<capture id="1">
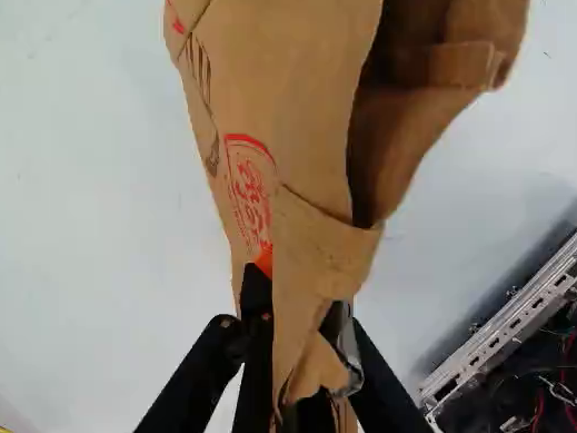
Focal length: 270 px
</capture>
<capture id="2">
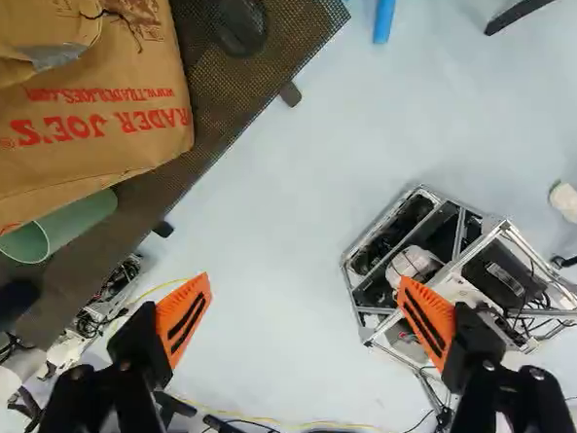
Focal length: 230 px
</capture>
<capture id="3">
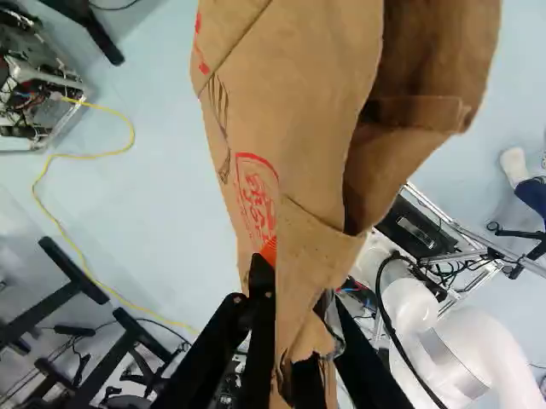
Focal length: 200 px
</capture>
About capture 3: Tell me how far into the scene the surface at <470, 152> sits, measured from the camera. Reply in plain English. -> Estimated at 109.9 centimetres.
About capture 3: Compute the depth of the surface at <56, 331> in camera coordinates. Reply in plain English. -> Its depth is about 149.9 centimetres.
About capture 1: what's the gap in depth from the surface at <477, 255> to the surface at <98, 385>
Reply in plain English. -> 16.4 centimetres more distance.
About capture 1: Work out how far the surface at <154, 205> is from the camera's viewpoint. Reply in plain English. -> Close to 49.2 centimetres.
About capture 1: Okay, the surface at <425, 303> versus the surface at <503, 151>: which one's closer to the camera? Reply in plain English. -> The surface at <503, 151> sits closer.
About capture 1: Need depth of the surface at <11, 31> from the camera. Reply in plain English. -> The camera is 40.7 centimetres from the surface at <11, 31>.
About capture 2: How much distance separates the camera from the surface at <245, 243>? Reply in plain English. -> Looks like 121.7 centimetres.
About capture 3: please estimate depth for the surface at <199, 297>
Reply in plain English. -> Approximately 141.0 centimetres.
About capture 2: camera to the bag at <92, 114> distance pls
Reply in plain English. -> Looks like 27.4 centimetres.
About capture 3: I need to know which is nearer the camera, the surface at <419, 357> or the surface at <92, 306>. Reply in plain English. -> The surface at <419, 357> is the nearer one.
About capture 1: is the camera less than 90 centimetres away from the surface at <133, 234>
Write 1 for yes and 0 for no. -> 1
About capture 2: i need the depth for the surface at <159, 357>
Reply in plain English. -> Roughly 11.6 centimetres from the viewpoint.
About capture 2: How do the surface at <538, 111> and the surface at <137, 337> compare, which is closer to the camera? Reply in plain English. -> The surface at <137, 337>.
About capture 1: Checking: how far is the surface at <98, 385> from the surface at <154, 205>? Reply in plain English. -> Estimated: 54.4 centimetres.
